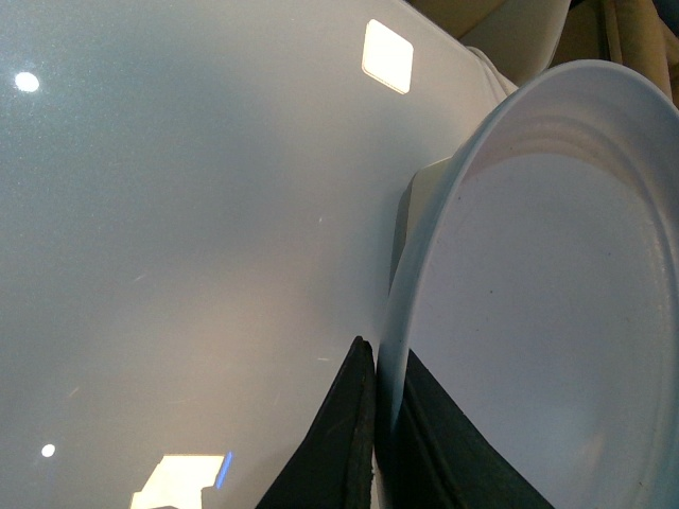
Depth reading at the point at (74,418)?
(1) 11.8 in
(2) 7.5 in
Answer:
(1) 11.8 in
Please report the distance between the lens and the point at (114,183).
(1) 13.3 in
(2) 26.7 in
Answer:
(1) 13.3 in
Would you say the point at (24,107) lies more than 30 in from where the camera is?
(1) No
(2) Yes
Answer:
(1) No
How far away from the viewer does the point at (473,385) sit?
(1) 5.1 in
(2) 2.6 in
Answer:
(1) 5.1 in
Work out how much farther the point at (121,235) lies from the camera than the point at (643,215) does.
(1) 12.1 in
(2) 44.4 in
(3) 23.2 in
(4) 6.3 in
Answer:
(4) 6.3 in
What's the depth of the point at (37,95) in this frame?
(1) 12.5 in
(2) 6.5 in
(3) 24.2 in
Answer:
(1) 12.5 in
